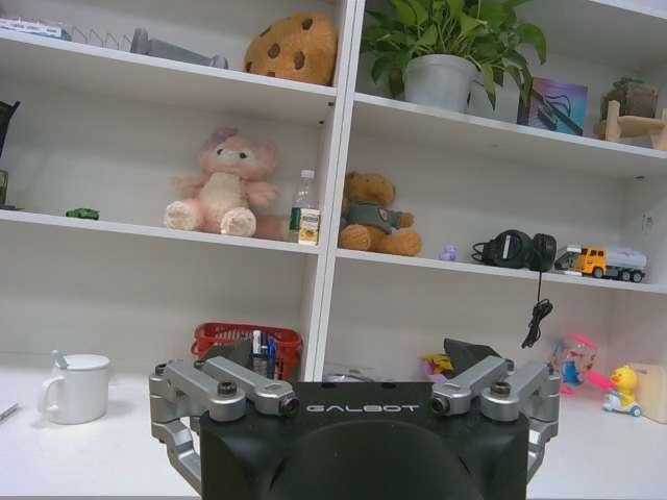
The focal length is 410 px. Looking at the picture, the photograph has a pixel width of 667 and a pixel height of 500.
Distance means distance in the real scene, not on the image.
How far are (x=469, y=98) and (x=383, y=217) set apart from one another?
452 mm

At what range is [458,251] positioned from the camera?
1.20m

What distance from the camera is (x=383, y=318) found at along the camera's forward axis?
1167mm

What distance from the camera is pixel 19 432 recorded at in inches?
24.82

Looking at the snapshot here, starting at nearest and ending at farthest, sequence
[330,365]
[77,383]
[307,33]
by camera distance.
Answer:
[77,383]
[307,33]
[330,365]

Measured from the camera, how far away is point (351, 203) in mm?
1053

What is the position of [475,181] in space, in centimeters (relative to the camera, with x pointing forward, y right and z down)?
(120.3, 43.6, -21.2)

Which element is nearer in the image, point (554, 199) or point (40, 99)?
point (40, 99)

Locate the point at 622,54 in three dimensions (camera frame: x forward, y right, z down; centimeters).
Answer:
(117.7, 85.8, -57.9)

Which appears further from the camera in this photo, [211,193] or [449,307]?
[449,307]

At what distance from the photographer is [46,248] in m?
1.01

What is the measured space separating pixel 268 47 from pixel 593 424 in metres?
1.19

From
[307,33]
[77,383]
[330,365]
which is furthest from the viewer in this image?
[330,365]

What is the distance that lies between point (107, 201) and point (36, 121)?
25.4 centimetres

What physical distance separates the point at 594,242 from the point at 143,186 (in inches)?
52.85

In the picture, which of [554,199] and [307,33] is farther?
[554,199]

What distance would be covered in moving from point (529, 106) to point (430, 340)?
686 millimetres

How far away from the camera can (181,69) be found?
827mm

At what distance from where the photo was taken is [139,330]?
105.2 centimetres

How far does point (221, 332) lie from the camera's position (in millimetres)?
1070

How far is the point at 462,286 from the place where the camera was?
1205mm

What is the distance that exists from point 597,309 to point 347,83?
3.475 feet

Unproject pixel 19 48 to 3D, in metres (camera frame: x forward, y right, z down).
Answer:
(0.808, -0.615, -0.409)
